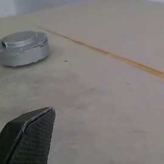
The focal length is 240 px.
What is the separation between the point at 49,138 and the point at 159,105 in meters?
0.16

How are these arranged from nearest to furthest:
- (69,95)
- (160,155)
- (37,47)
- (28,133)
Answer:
(28,133) < (160,155) < (69,95) < (37,47)

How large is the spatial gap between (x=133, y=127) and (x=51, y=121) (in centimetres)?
12.3

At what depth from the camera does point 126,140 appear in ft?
0.64

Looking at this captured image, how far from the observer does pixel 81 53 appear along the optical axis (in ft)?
1.25

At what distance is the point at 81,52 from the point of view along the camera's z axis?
0.39m

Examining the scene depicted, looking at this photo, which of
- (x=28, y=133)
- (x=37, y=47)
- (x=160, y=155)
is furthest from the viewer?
(x=37, y=47)

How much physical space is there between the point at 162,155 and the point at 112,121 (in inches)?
2.37

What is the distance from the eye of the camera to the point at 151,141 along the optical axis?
0.614 ft

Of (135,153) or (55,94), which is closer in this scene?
(135,153)

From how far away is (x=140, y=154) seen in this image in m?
0.18

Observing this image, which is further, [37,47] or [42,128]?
[37,47]

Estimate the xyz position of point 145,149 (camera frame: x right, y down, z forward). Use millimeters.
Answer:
(50, 54, 180)

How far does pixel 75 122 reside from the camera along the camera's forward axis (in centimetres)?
22.6

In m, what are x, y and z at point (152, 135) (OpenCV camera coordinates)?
(0.060, 0.046, 0.193)

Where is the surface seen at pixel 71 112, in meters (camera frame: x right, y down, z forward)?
(-0.010, 0.031, 0.240)

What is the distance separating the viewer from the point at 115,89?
0.881 ft

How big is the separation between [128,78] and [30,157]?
8.93 inches

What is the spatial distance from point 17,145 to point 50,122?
0.100 feet

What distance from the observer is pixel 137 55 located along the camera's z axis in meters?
0.35

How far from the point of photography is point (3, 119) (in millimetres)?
249

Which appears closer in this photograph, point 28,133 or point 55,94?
point 28,133

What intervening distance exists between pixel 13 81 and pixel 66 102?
0.321 feet
